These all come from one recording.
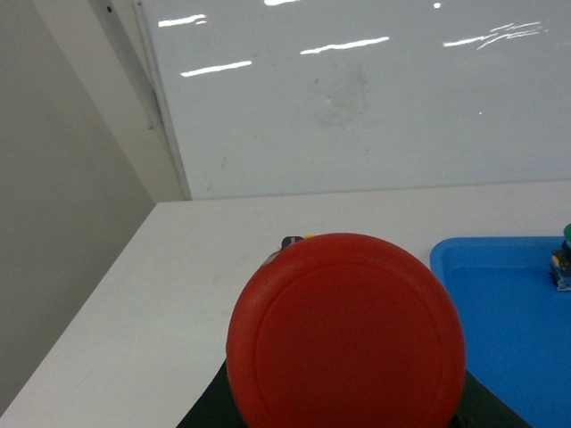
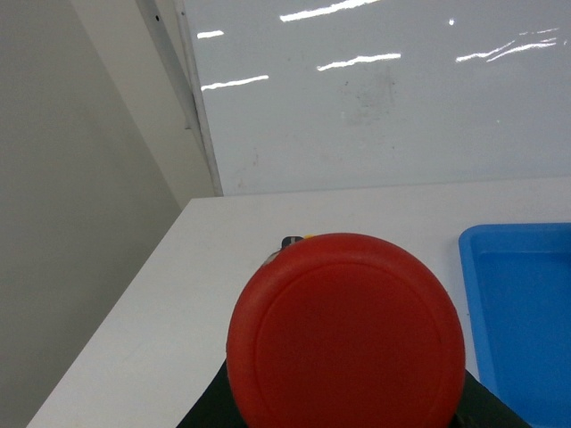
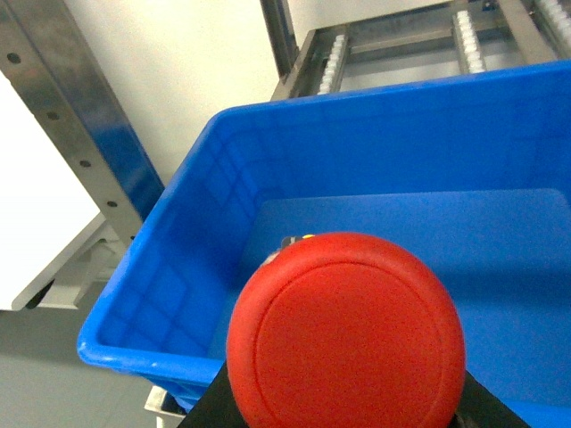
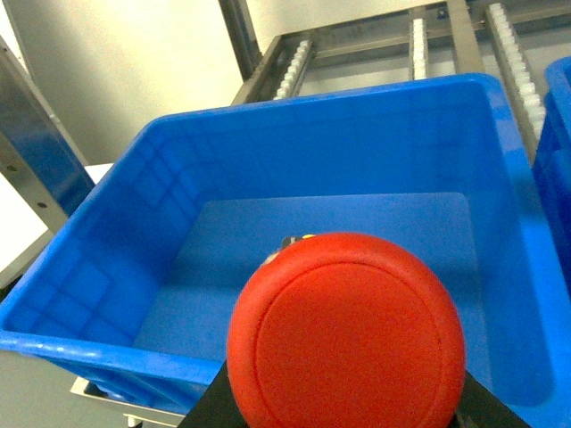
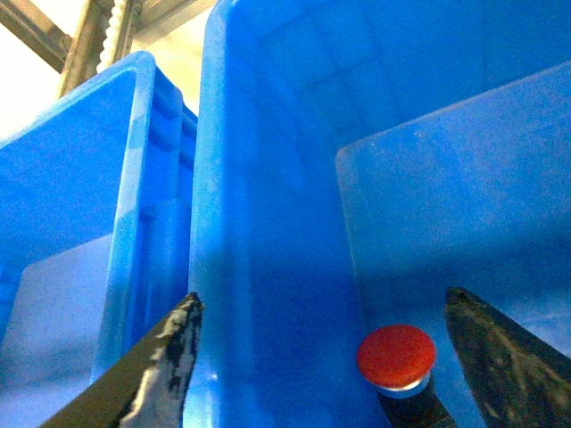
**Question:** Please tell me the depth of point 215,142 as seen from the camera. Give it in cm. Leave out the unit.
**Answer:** 16.0

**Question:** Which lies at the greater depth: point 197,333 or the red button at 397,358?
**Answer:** red button at 397,358

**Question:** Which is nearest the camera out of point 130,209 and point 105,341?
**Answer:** point 105,341

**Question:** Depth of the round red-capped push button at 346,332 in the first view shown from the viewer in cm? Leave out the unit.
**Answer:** 6.2

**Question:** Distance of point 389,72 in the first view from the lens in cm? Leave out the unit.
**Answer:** 54.9

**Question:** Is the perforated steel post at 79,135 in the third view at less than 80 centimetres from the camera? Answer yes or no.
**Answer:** yes

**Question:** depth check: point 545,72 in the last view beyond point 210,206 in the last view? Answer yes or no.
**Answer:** yes

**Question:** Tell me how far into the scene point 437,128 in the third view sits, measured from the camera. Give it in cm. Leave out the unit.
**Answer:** 40.0

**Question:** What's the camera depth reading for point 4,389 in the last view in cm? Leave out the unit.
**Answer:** 42.4

